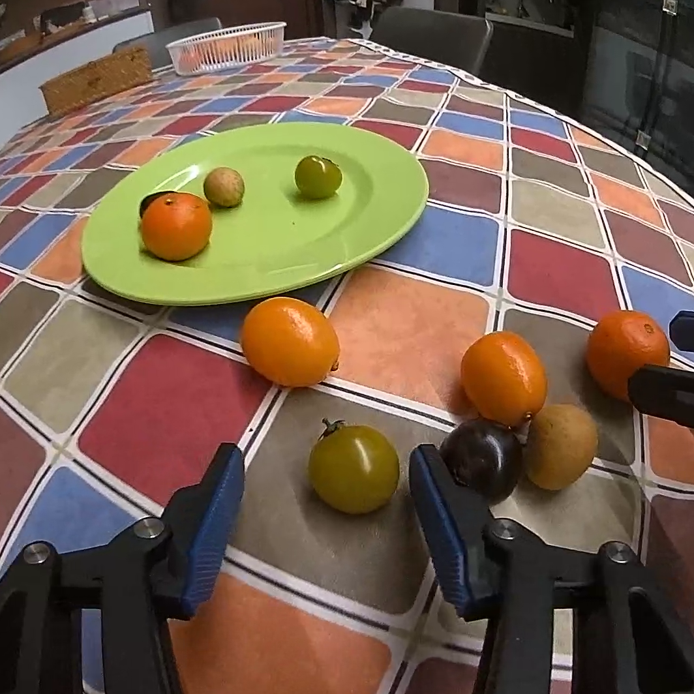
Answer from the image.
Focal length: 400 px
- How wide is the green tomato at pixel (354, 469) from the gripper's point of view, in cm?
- It's about 2.8 cm across.
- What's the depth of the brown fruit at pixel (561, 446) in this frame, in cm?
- Approximately 10.9 cm.
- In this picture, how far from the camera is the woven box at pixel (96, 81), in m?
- Roughly 0.617 m from the viewpoint.
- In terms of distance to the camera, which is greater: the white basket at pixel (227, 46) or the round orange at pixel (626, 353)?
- It would be the white basket.
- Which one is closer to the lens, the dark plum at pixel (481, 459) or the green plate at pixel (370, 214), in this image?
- Should be the dark plum.
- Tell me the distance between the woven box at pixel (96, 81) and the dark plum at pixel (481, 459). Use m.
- Approximately 0.965 m.
